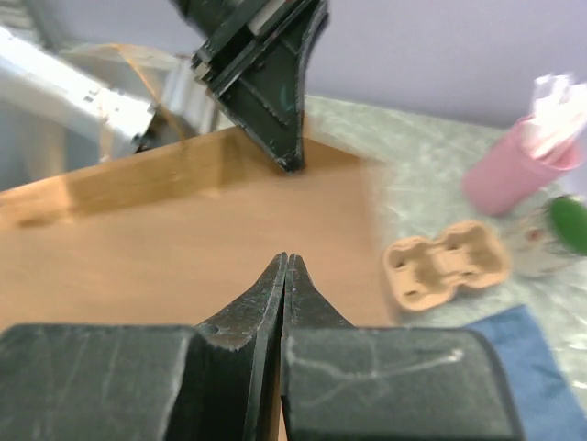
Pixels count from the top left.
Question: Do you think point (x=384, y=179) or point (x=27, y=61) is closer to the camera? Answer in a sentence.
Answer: Point (x=27, y=61) is in front.

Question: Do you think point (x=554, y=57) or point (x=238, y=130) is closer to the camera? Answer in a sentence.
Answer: Point (x=238, y=130) is in front.

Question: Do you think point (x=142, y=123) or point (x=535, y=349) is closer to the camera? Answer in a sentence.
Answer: Point (x=142, y=123) is in front.

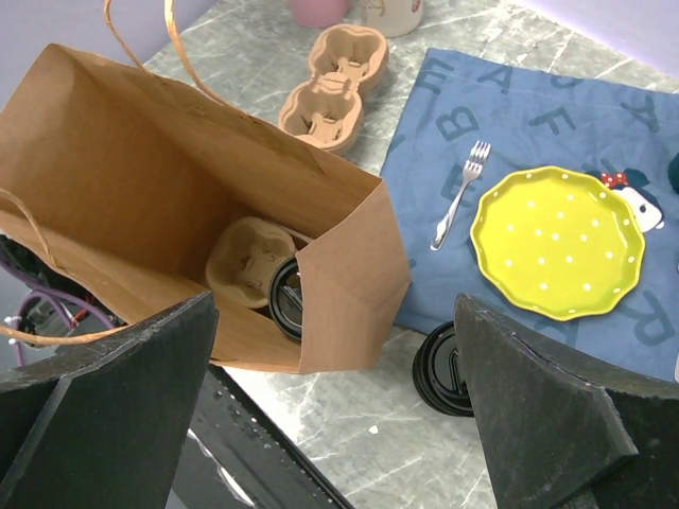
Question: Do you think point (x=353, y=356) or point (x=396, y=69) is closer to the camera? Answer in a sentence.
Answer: Point (x=353, y=356) is in front.

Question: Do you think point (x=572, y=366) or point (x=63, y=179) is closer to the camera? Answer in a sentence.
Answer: Point (x=572, y=366) is in front.

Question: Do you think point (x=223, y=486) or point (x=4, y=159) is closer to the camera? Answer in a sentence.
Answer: Point (x=4, y=159) is in front.

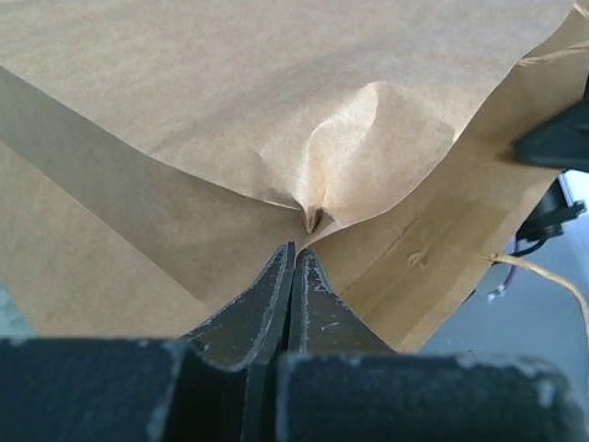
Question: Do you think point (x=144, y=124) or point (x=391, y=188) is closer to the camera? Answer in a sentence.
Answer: Point (x=391, y=188) is in front.

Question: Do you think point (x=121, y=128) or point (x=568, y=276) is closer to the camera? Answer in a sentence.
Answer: Point (x=121, y=128) is in front.

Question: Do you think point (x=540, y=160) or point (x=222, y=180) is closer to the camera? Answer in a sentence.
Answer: Point (x=222, y=180) is in front.

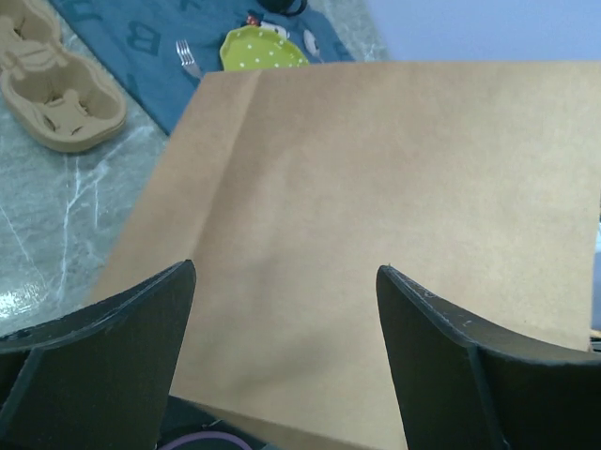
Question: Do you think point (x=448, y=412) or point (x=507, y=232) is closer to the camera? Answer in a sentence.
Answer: Point (x=448, y=412) is in front.

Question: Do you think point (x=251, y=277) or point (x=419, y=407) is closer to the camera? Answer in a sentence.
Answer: Point (x=419, y=407) is in front.

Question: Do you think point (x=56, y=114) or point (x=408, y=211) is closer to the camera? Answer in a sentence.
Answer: Point (x=408, y=211) is in front.

